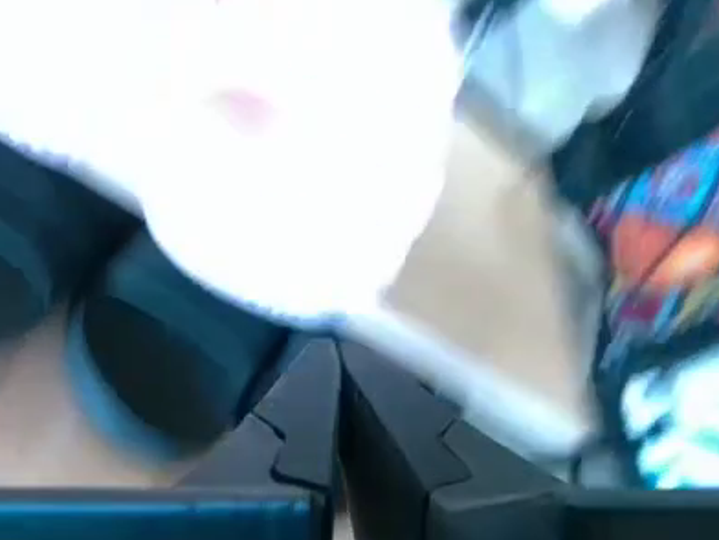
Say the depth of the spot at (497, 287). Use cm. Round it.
The camera sees the spot at (497, 287) at a depth of 31 cm.
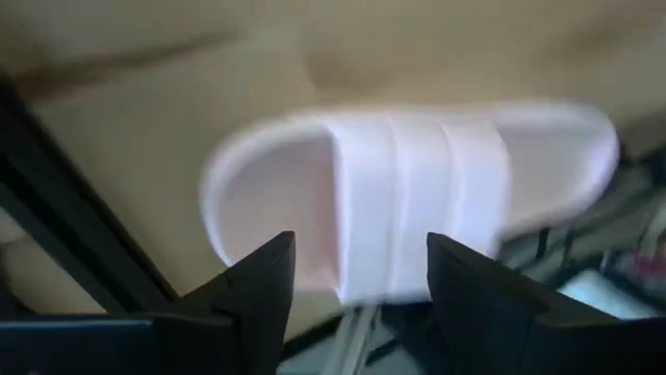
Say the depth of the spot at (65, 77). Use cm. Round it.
The camera sees the spot at (65, 77) at a depth of 12 cm.
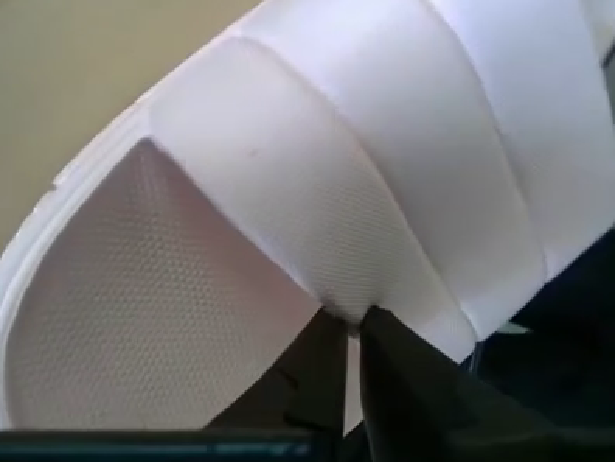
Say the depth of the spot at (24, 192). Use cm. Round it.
The camera sees the spot at (24, 192) at a depth of 10 cm.
